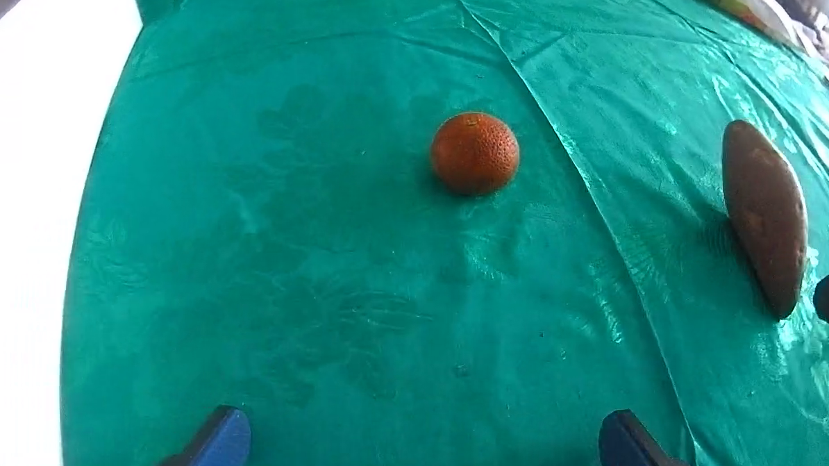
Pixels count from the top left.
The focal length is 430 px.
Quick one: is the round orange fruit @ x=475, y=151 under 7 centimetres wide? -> Yes.
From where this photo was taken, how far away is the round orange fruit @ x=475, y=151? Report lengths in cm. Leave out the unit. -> 14.3
